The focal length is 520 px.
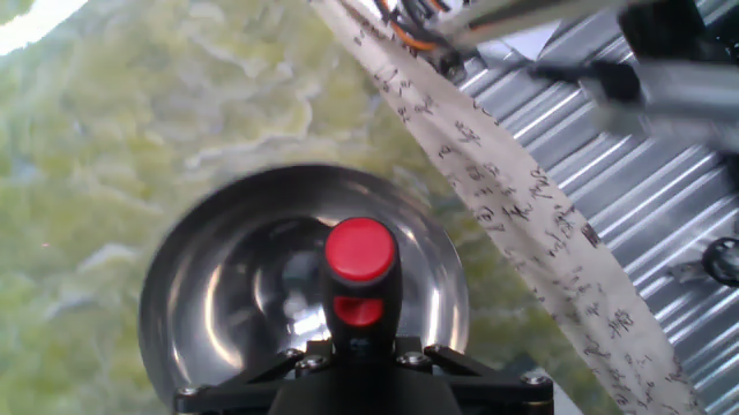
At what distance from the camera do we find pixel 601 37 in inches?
22.54

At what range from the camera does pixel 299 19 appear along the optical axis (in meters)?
0.52

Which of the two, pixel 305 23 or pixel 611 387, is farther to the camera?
pixel 611 387

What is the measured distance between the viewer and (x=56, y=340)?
54.3 centimetres

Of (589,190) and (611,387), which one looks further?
(611,387)

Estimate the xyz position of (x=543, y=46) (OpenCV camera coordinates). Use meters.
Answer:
(0.184, -0.168, 0.564)

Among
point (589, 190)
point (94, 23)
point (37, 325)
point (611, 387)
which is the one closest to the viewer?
point (94, 23)

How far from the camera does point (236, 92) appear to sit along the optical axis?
1.719ft

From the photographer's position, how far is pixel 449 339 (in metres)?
0.48

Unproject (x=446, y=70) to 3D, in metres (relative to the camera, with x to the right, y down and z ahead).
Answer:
(0.076, -0.136, 0.537)

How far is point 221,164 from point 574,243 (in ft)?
1.31

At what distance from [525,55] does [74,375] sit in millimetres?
588

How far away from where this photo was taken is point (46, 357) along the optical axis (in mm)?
545

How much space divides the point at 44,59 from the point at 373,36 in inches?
12.29

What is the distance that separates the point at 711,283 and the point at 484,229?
307 millimetres

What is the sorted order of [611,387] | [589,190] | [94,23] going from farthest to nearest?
[611,387] → [589,190] → [94,23]

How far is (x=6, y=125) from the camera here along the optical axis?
49.9cm

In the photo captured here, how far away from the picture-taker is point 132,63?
1.658 ft

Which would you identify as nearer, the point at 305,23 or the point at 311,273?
the point at 305,23

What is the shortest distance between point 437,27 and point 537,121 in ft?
0.63

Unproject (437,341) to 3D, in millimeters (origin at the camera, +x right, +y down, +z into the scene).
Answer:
(61, 132, 496)

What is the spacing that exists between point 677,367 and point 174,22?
697 millimetres

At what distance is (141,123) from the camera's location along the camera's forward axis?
1.695 feet
